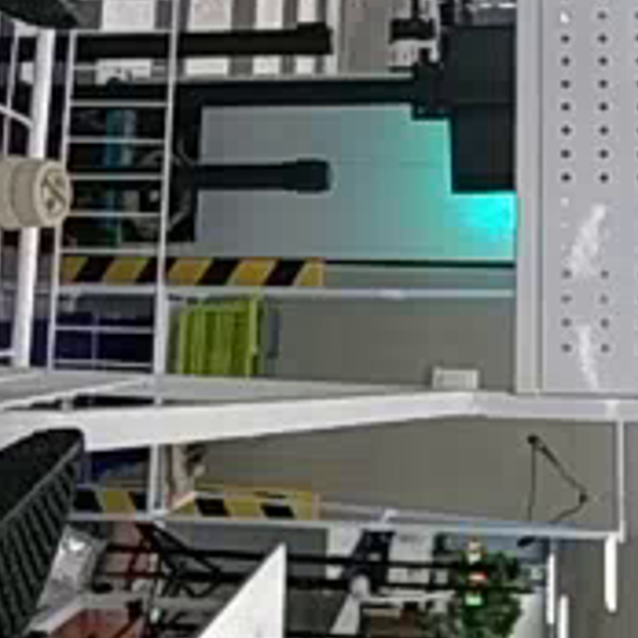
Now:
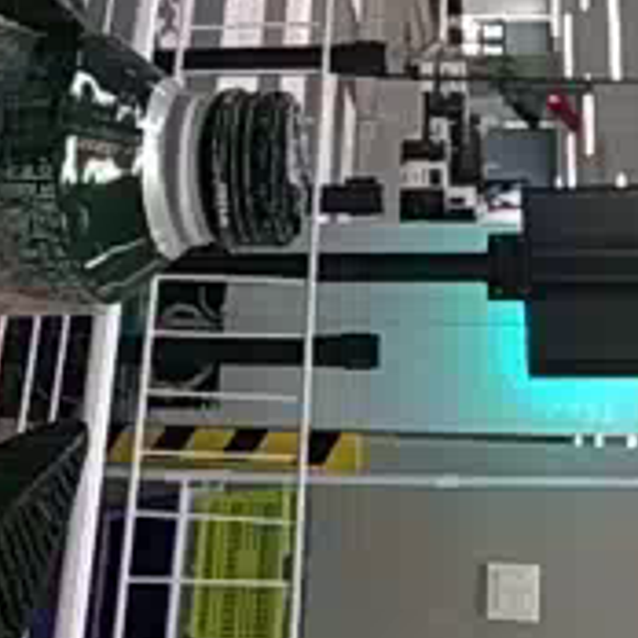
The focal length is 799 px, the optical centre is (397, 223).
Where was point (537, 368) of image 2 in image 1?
[459, 184]
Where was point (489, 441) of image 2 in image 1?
[436, 266]
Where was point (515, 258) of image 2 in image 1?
[435, 82]
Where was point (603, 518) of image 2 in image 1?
hidden
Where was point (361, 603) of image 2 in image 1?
hidden
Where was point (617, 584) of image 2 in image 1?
hidden
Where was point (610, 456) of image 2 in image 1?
hidden
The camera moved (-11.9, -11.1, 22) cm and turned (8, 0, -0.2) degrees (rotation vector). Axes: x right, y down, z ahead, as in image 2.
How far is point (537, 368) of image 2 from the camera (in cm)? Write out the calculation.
Same point in image 1: (459, 184)
Lens distortion: small
With the camera's turn undone = (459, 184) rotated by (-8, 0, 0.2) degrees = (459, 296)
Shift in x = 459 - 537 = -78 px
Pixels from centre = 459 - 397 = 62 px
Depth = (focal length × move right - pixels from centre × move ahead) / shift = (799 × (-11.9) - 62 × 22) / (-78) = (-9508.1 - 1364) / (-78) = -10872.1 / (-78) = 139.4 cm
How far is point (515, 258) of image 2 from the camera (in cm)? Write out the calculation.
Same point in image 1: (435, 82)
Lens distortion: small
With the camera's turn undone = (435, 82) rotated by (-8, 0, 0.2) degrees = (435, 195)
Shift in x = 435 - 515 = -80 px
Pixels from centre = 435 - 397 = 38 px
Depth = (focal length × move right - pixels from centre × move ahead) / shift = (799 × (-11.9) - 38 × 22) / (-80) = (-9508.1 - 836) / (-80) = -10344.1 / (-80) = 129.3 cm
